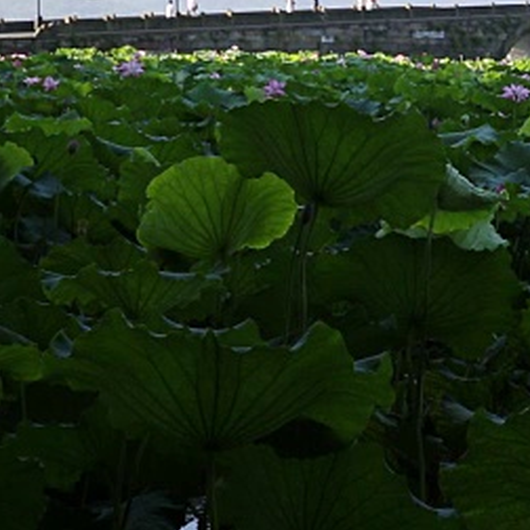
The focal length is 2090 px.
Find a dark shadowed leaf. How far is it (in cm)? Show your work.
Location: (219, 383)
Endpoints: (59, 367), (388, 392)
Size in pixels = sqrt((388 - 59)^2 + (392 - 367)^2) = 330 px
Actual size ≈ 50.0 cm
Distance from the camera = focal length * actual size / size in pixels = 2090 * 50.0 / 330 = 316.7 cm
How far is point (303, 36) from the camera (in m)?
4.116
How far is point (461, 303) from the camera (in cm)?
319.0
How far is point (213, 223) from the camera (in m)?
3.192
